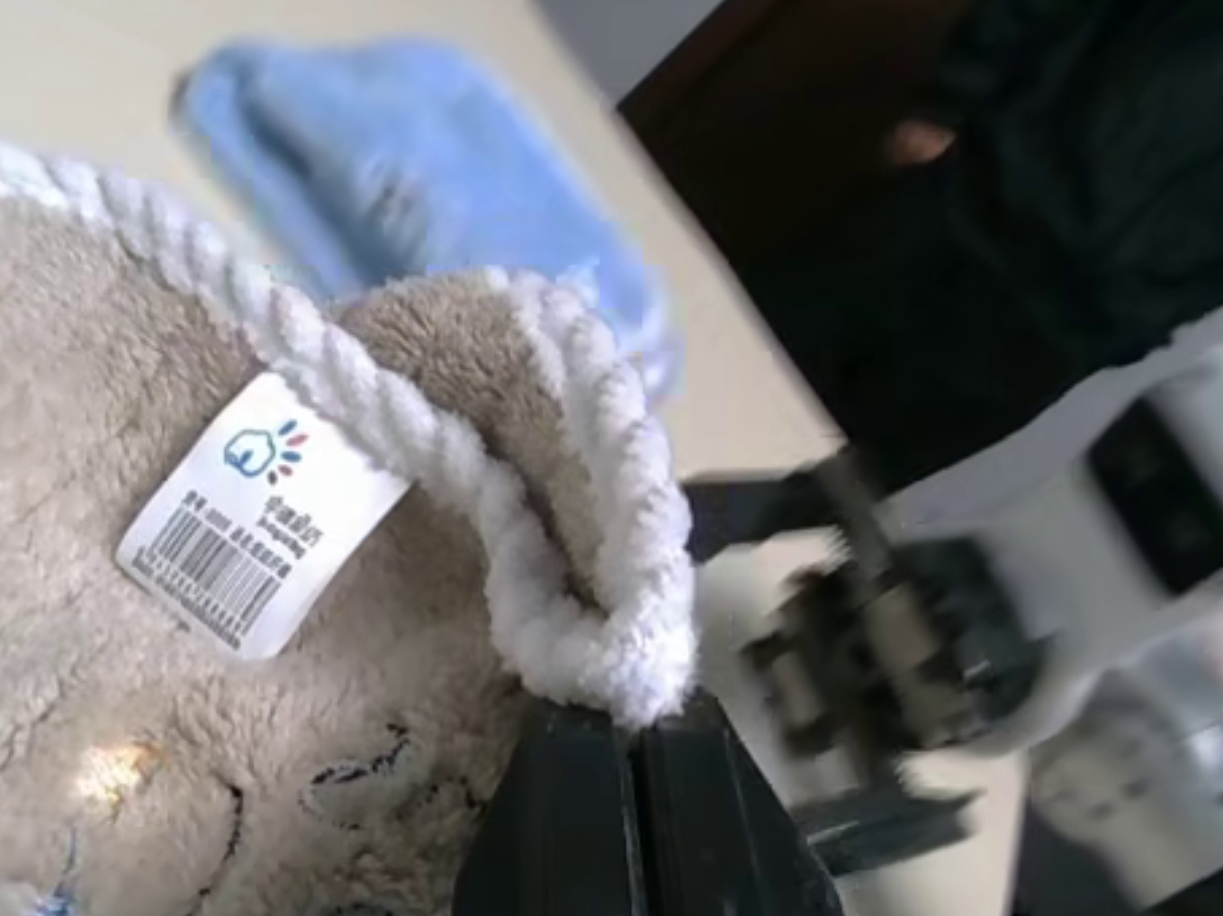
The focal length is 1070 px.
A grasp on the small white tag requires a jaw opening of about 3.3cm.
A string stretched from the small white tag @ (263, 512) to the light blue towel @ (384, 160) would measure 21.9cm.
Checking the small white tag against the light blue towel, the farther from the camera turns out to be the light blue towel.
